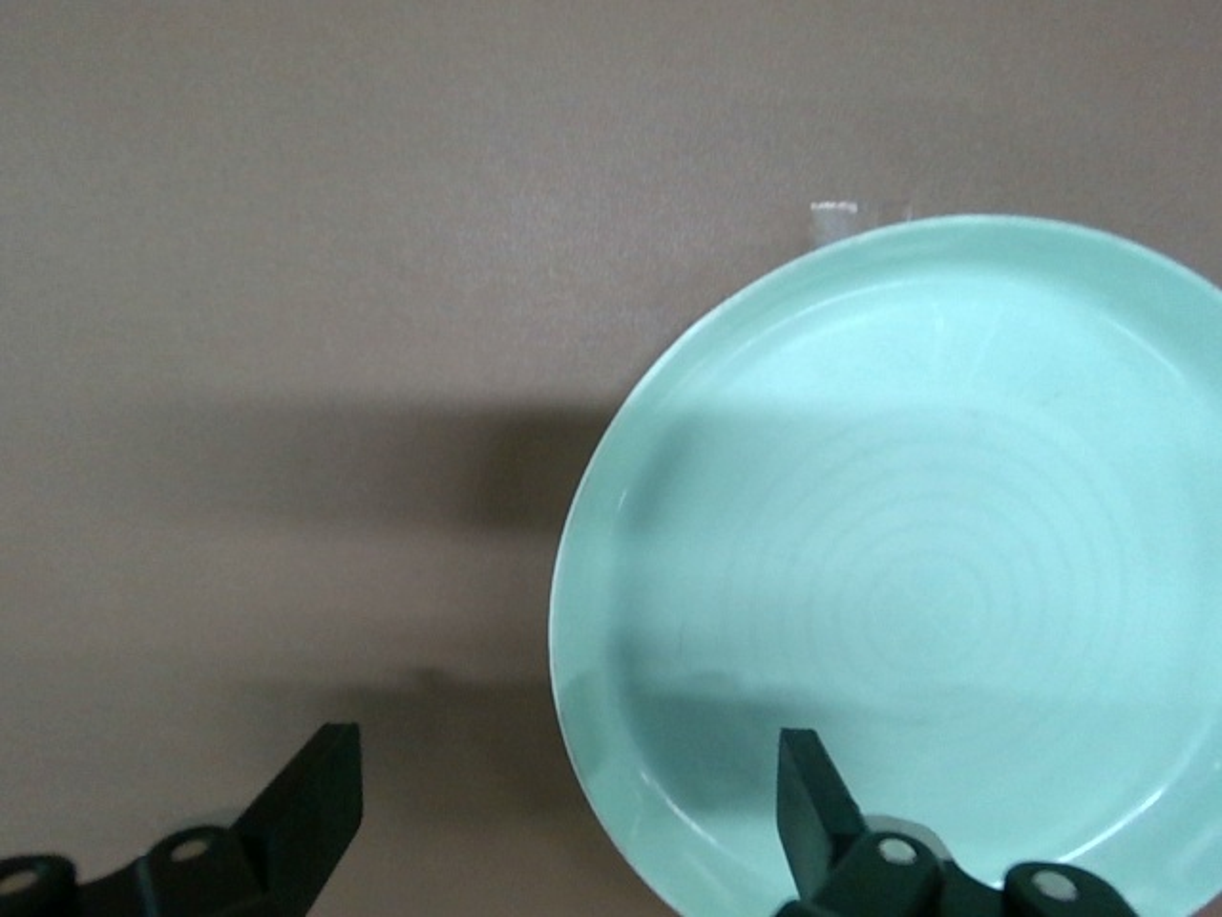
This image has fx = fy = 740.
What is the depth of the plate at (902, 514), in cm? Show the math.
Actual size ≈ 14.3 cm
Opposite edges: (885, 230), (885, 814)
Apparent size = 814 − 230 = 584 px
Distance = focal length × actual size / apparent size = 740 × 14.3 / 584 = 18.1 cm
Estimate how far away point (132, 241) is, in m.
0.167
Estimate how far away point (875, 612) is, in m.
0.180
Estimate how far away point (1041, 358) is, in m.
0.171
